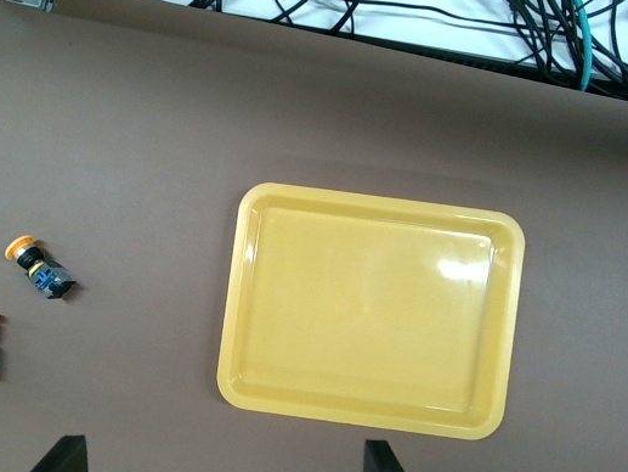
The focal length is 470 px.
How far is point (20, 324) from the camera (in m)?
0.585
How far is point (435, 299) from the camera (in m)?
0.566
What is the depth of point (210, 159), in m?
0.580
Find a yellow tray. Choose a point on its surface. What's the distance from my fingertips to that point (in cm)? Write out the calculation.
Where the fingertips would meet: at (229, 449), depth ≈ 16.4 cm
Yellow tray: at (372, 307), depth ≈ 56.8 cm
Forward = object depth − fingertip depth = 56.8 − 16.4 = 40.4 cm
Right of the fingertips ≈ 14.6 cm
Down from the fingertips ≈ -2.5 cm
Total distance = √(forward² + right² + down²) = √(40.4² + 14.6² + (-2.5)²) = 43.0 cm
